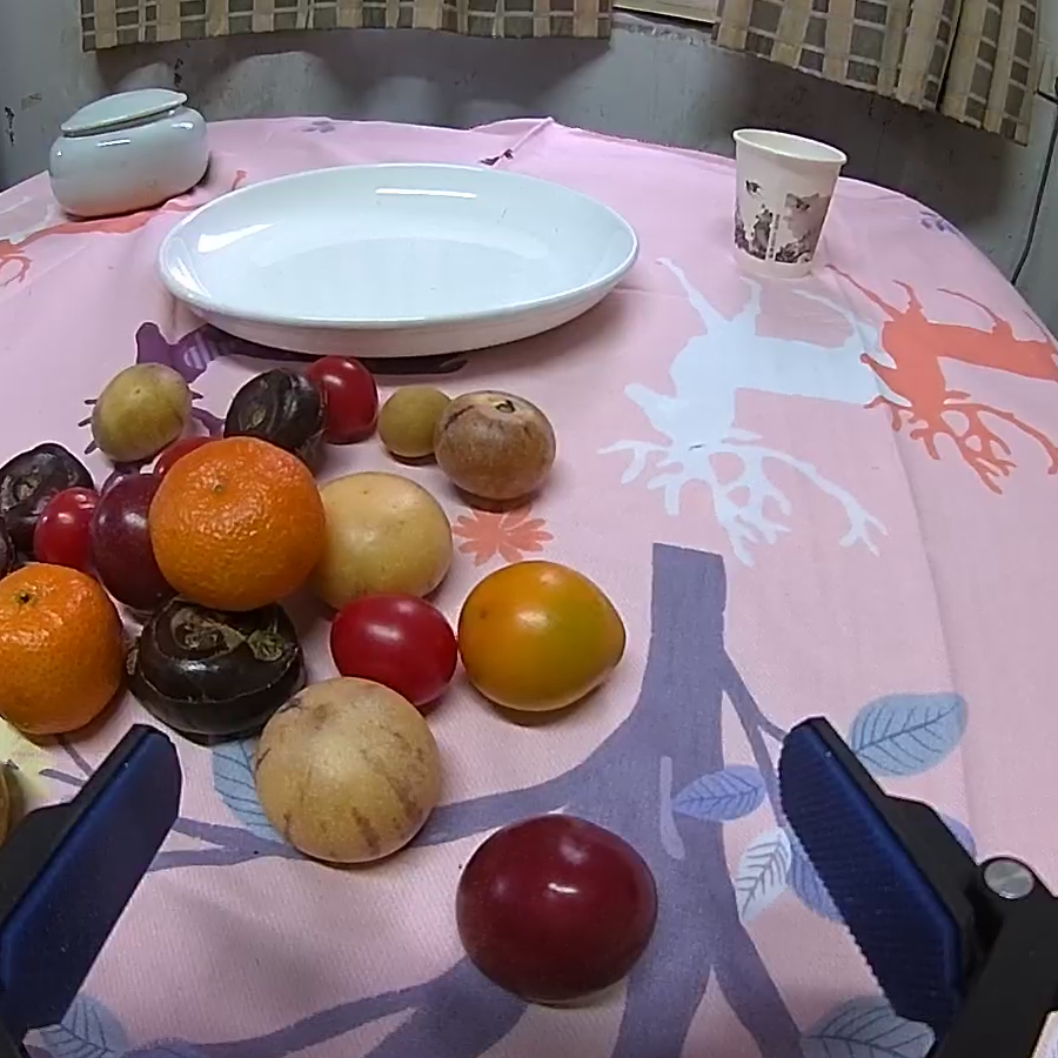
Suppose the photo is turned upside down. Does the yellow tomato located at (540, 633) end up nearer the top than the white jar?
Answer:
yes
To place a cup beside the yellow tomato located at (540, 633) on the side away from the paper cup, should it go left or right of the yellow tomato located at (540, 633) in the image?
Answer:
left
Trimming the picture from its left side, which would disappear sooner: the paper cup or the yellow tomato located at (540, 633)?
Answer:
the yellow tomato
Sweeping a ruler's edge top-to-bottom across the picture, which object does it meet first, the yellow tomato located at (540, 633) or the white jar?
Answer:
the white jar
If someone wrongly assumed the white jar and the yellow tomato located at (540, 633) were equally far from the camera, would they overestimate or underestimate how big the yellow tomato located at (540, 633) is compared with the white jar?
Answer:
overestimate
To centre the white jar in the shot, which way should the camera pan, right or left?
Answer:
left
